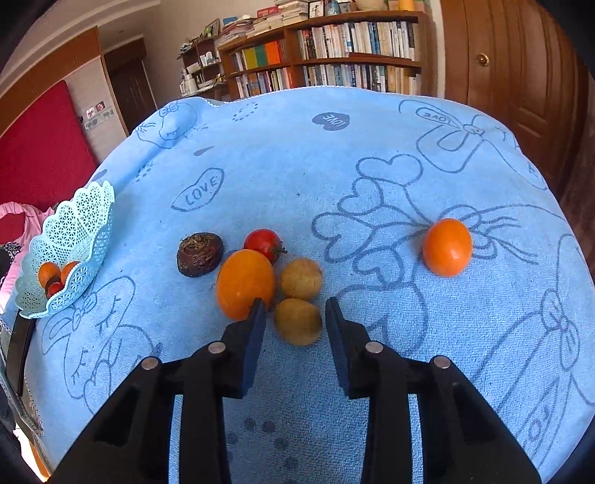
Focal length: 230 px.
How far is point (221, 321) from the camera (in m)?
0.142
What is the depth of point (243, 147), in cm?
30.6
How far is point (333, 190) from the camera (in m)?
0.211
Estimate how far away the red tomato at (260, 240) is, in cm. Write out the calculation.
Physical size ~ 2.8 cm
Endpoints: (248, 234), (283, 253)
Size in pixels = sqrt((283 - 248)**2 + (253 - 234)**2) = 40 px
Depth = focal length * physical size / size in pixels = 230 * 2.8 / 40 = 16.1 cm
